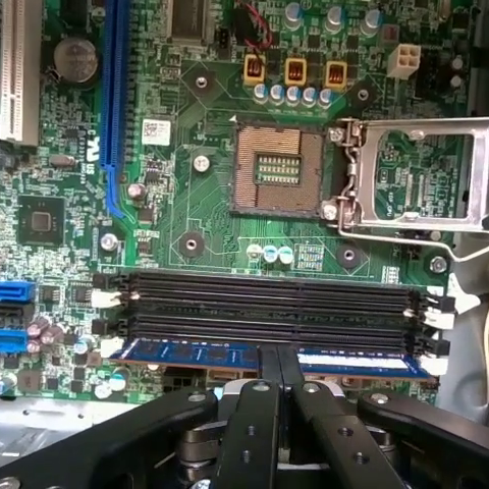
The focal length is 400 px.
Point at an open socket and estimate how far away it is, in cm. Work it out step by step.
Pixel: (278, 168)
Edge pixels: (275, 214), (281, 126)
Size in pixels = √((281 − 275)² + (214 − 126)²) = 88 px
Physical size ≈ 4.0 cm
Depth = focal length × physical size ÷ size in pixels = 400 × 4.0 ÷ 88 = 18.2 cm
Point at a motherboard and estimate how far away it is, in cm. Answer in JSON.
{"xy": [177, 214], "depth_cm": 18.9}
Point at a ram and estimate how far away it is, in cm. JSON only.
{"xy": [239, 355], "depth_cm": 17.8}
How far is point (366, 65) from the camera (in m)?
0.18
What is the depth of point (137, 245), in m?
0.19
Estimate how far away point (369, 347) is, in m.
0.19
